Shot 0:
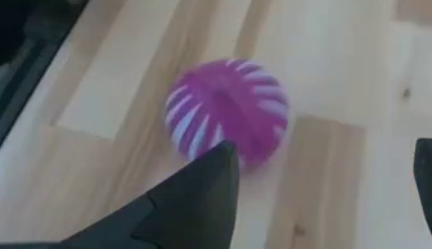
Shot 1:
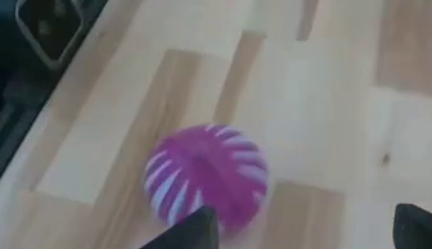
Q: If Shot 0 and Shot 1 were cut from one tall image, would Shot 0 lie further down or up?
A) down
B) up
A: A)
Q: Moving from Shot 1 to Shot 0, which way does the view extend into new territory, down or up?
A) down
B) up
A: A)
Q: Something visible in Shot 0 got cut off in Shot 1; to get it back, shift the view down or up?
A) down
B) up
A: A)
